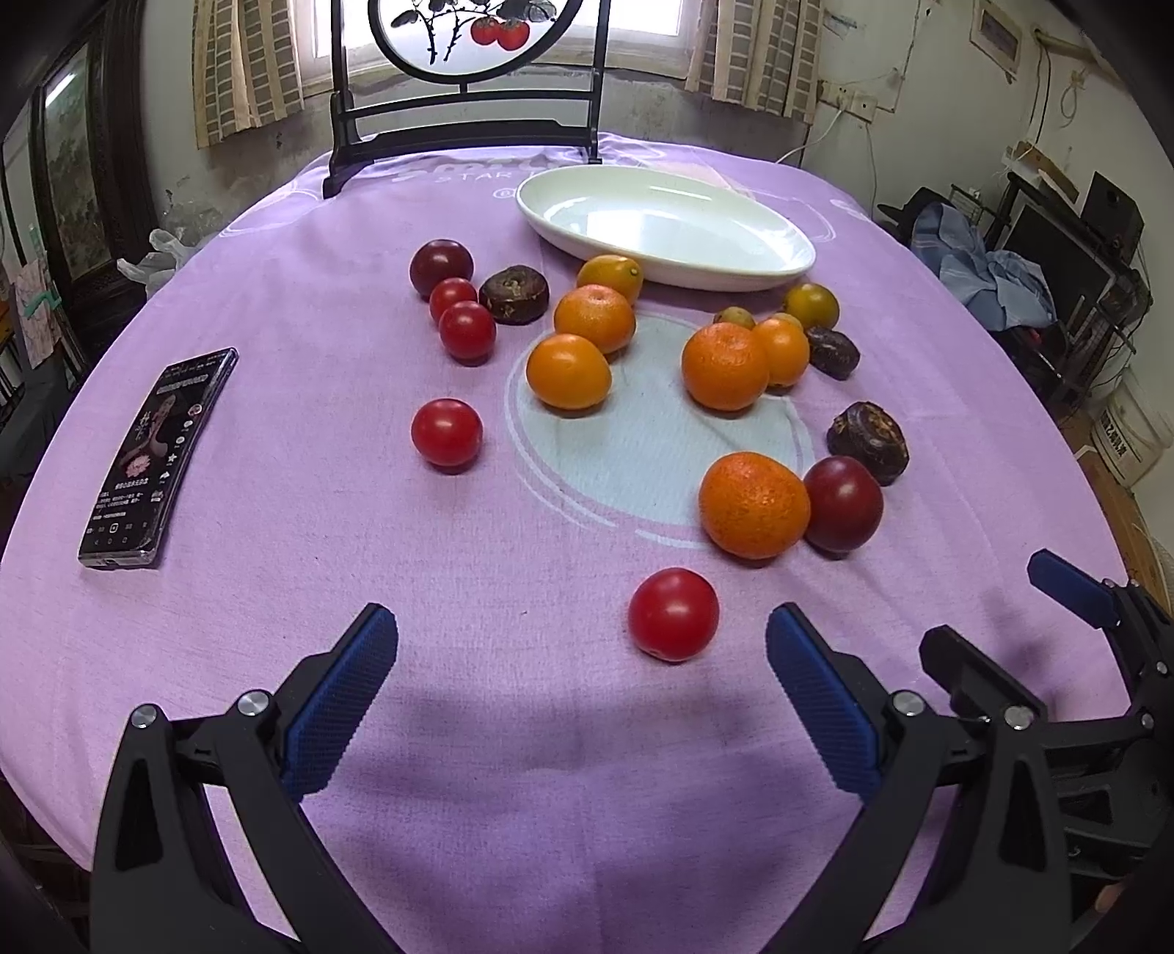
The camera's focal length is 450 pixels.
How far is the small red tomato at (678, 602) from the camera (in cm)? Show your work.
Actual span ≈ 3.0 cm
Edge pixels: (655, 656), (692, 572)
Span in pixels = √((692 − 655)² + (656 − 572)²) = 92 px
Depth = focal length × actual span ÷ span in pixels = 450 × 3.0 ÷ 92 = 14.7 cm
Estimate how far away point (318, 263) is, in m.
0.296
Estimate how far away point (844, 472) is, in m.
0.160
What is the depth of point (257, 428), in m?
0.195
